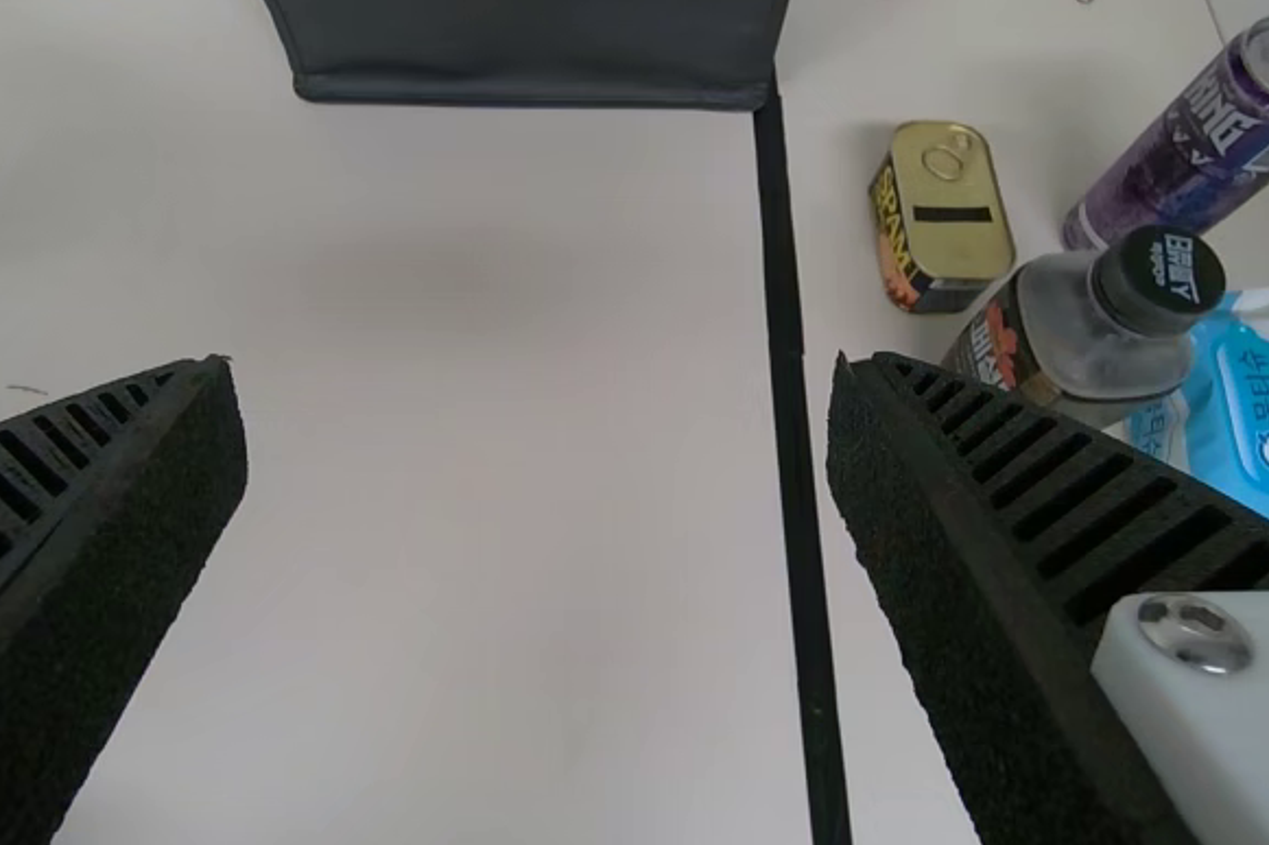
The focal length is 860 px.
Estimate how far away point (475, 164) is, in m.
0.523
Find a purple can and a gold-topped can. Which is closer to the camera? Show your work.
Purple can: at (1219, 145), depth ~ 40.0 cm
Gold-topped can: at (938, 206), depth ~ 46.8 cm
Depths: 40.0 < 46.8
Answer: purple can
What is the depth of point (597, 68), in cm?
51.5
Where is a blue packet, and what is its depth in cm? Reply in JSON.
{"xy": [1224, 429], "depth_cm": 37.6}
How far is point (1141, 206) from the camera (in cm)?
45.1
